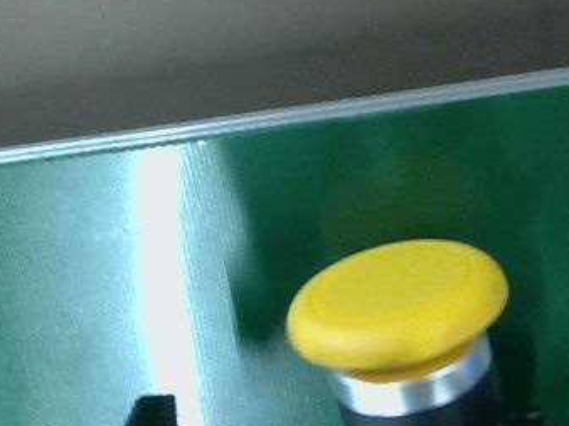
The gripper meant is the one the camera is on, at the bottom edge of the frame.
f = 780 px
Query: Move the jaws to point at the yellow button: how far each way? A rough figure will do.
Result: 2 mm right and 31 mm up
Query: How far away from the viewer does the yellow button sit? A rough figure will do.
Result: 135 mm
